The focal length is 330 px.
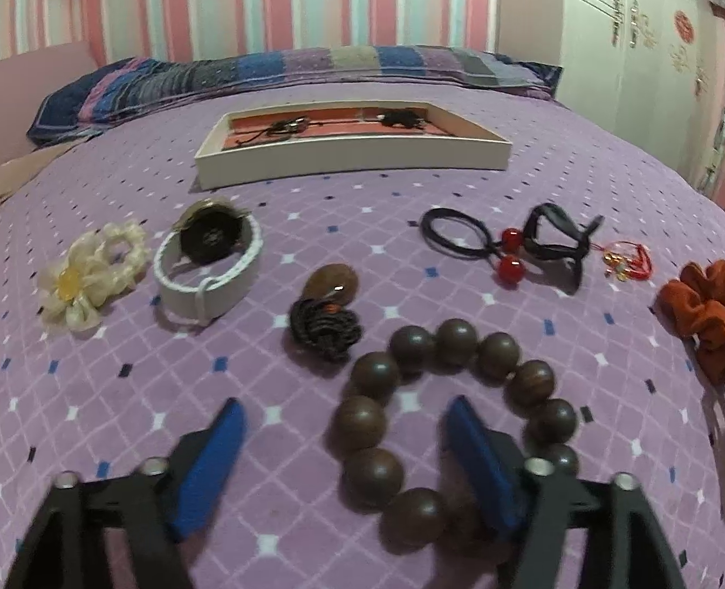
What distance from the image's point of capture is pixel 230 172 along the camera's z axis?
276 mm

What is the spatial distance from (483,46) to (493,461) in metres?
2.095

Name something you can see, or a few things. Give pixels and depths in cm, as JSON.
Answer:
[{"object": "striped pillow", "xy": [290, 75], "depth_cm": 92.4}, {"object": "white-strapped watch", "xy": [206, 264], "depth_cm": 19.1}, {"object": "cream flower scrunchie", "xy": [85, 275], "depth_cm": 14.2}, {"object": "white tray", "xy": [355, 159], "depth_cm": 29.7}]

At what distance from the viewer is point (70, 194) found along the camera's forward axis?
0.334m

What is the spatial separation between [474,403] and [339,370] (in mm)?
57

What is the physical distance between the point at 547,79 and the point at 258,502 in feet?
5.341

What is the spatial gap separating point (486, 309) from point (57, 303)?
0.805 ft

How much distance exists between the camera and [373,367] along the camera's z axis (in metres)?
0.117

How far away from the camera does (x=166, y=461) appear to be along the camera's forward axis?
0.222 ft

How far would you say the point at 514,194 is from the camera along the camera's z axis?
0.282 meters

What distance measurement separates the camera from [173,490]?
0.059m

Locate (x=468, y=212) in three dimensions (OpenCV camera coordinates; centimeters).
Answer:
(8.1, -6.3, 24.1)

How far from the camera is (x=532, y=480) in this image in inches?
2.57

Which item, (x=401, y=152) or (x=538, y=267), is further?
(x=401, y=152)

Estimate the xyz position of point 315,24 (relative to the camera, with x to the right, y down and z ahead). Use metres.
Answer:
(-0.211, -1.386, 1.270)

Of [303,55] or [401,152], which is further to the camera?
[303,55]

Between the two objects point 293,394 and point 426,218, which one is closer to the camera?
point 293,394

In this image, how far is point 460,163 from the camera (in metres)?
0.324
